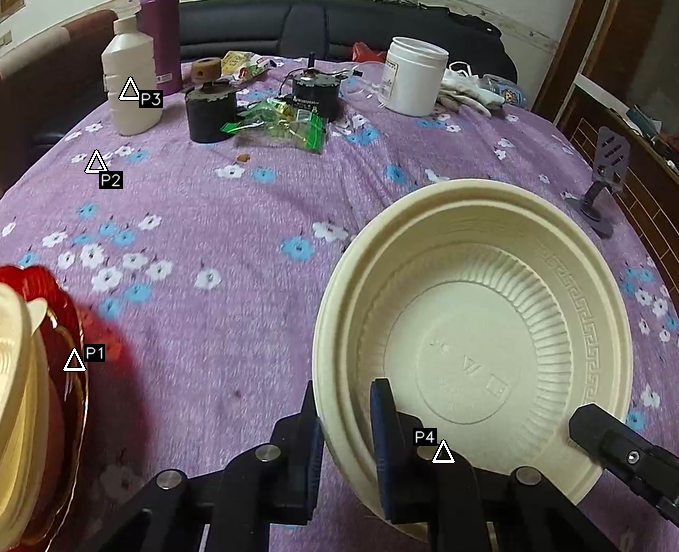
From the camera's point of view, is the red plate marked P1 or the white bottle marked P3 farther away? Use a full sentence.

For the white bottle marked P3 versus the red plate marked P1, the deeper object is the white bottle.

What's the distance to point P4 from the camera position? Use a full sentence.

In camera coordinates, point P4 has a depth of 2.9 inches.

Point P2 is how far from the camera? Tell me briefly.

The camera is separated from point P2 by 11.5 inches.

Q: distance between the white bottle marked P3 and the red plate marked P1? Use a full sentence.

The Euclidean distance from the white bottle marked P3 to the red plate marked P1 measures 13.2 inches.

